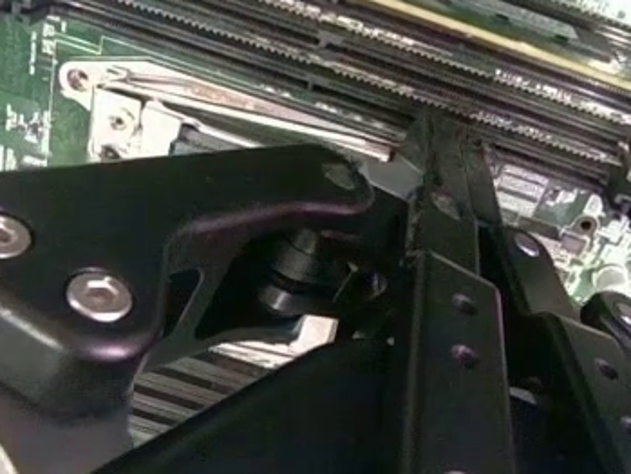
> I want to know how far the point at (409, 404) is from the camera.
Approximately 7.3 centimetres.
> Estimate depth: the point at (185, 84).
It's roughly 17.1 centimetres from the lens.
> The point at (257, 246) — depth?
It's 10.7 centimetres away.
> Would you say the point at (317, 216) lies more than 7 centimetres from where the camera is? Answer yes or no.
Yes
